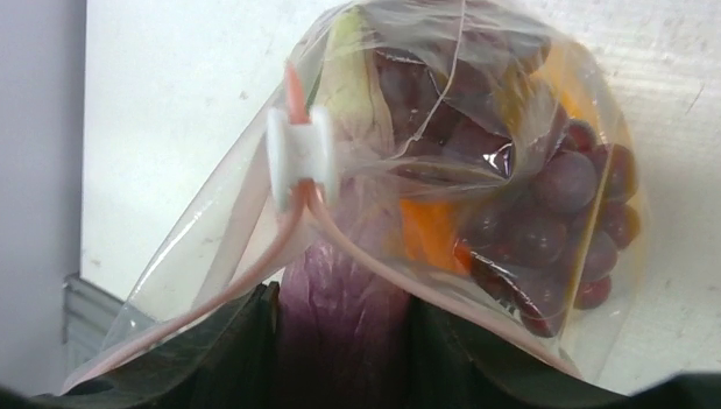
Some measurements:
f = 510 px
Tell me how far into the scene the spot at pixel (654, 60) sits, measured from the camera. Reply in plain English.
The distance from the camera to the spot at pixel (654, 60) is 0.276 meters.

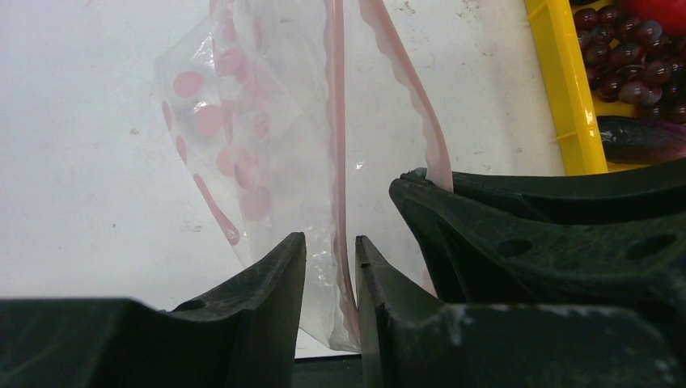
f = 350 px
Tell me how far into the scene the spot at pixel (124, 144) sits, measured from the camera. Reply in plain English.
The distance from the camera to the spot at pixel (124, 144) is 0.357 meters.

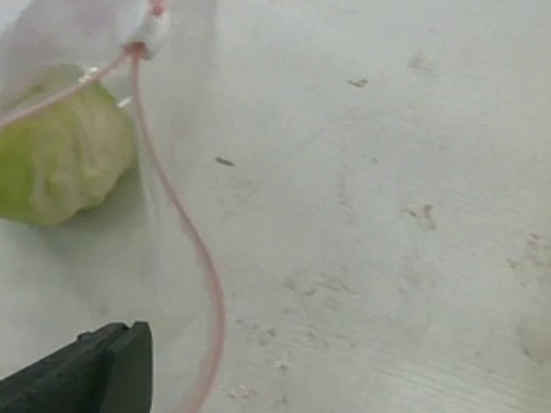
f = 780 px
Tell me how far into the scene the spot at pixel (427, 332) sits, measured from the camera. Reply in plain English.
The distance from the camera to the spot at pixel (427, 332) is 0.391 meters.

